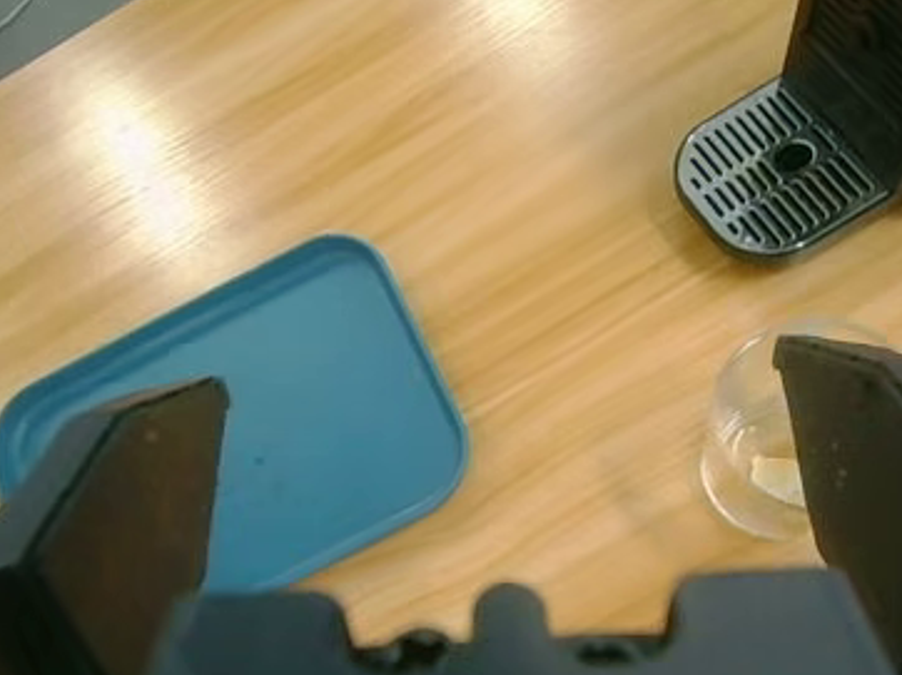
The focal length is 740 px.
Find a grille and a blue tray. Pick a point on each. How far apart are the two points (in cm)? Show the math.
Grille: pixel (768, 173), depth ≈ 35.6 cm
Blue tray: pixel (347, 432), depth ≈ 37.9 cm
Difference across the image ≈ 24.3 cm
Depth difference = 37.9 - 35.6 = 2.3 cm
Total distance = sqrt(difference across the image^2 + depth difference^2) = sqrt(24.3^2 + 2.3^2) = 24.4 cm
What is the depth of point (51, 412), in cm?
41.0
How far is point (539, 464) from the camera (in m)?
0.36
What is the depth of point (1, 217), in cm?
46.2
